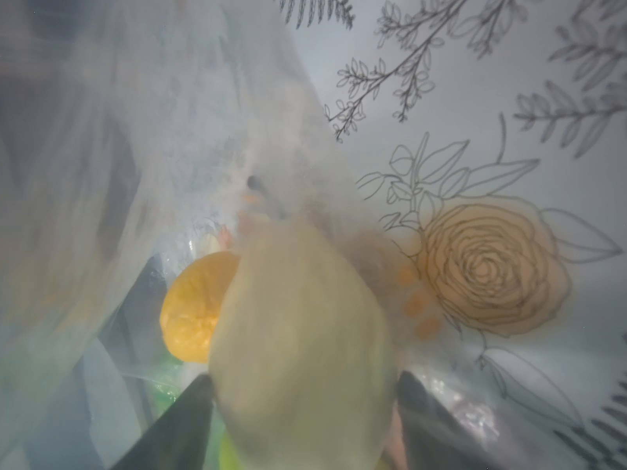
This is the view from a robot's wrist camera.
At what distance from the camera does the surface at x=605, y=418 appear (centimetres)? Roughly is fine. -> about 7cm
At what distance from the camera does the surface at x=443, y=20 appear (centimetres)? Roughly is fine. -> about 8cm
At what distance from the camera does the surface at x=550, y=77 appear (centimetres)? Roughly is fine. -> about 7cm
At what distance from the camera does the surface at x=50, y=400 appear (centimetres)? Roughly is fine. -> about 47cm
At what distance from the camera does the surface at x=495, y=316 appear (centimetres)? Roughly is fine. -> about 8cm
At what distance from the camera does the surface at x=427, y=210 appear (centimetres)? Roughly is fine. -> about 9cm
